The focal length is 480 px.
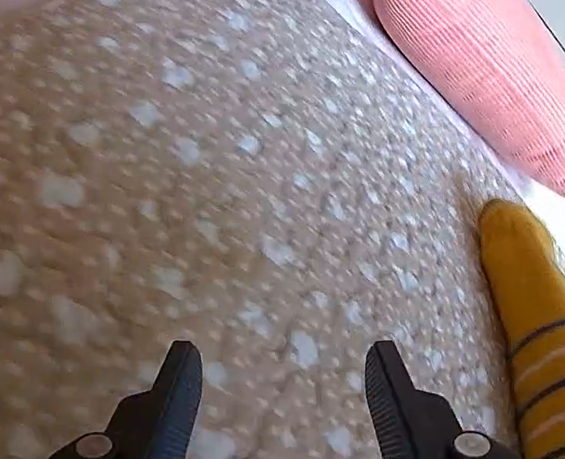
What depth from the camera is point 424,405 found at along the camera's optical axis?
3.60 inches

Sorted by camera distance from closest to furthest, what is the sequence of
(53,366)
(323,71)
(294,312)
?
(53,366) < (294,312) < (323,71)

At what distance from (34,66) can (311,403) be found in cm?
17.4

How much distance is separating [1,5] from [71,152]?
0.280ft

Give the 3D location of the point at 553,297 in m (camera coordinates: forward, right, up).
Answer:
(0.317, 0.204, -0.051)

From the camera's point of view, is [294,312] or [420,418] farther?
[294,312]

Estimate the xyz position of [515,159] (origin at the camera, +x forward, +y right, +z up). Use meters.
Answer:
(0.556, 0.298, 0.089)

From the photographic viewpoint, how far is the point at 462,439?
3.05 inches

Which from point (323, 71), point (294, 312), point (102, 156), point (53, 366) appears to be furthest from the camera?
point (323, 71)

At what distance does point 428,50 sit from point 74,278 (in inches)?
18.24

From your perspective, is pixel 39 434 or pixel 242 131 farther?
pixel 242 131

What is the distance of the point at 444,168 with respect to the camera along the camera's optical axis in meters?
0.423

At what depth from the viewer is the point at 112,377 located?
130 mm

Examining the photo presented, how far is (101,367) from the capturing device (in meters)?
0.129

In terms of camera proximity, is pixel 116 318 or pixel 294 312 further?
pixel 294 312

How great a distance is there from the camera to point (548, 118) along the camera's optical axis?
49.2 centimetres

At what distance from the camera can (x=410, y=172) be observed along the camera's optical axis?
0.362m

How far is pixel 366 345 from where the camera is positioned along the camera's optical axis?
0.725 feet

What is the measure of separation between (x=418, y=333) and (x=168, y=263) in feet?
0.500

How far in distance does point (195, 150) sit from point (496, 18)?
412 mm

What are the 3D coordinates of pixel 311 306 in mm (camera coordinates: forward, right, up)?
(209, 13, -34)

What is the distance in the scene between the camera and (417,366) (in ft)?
0.783

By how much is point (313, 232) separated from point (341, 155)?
82 mm
